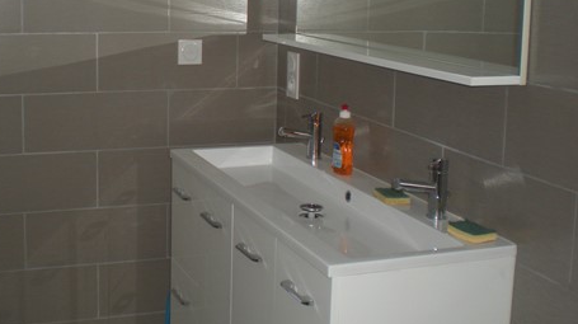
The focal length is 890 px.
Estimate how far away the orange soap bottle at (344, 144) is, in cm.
262.9
